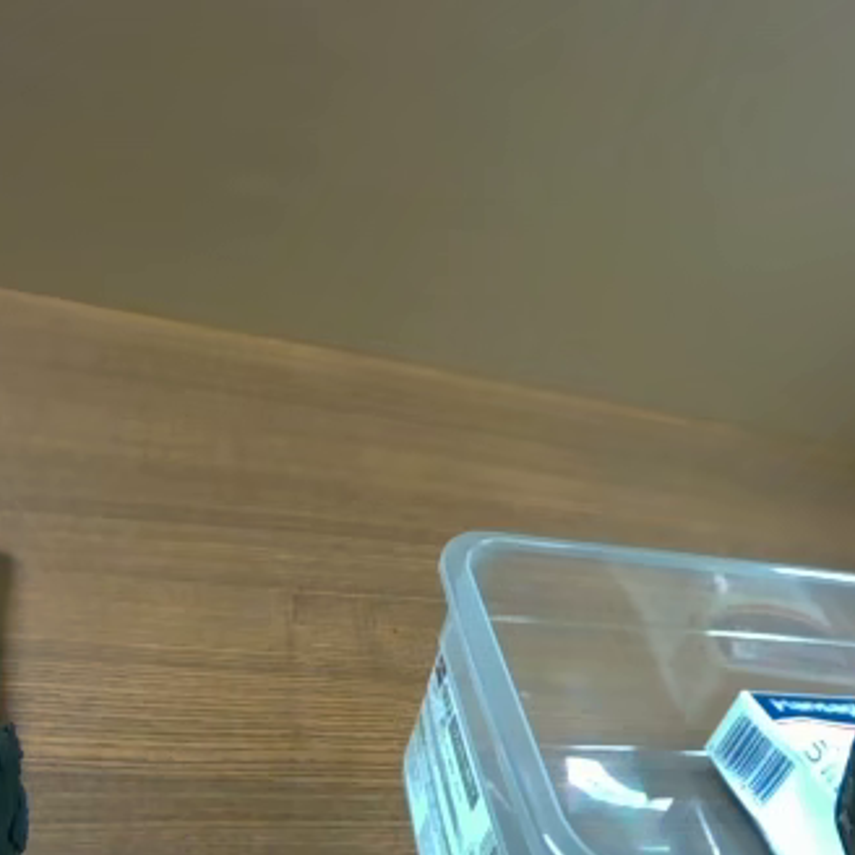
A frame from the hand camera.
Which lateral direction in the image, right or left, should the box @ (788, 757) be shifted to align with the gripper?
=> Left.
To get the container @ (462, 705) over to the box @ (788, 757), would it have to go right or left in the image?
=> Right.
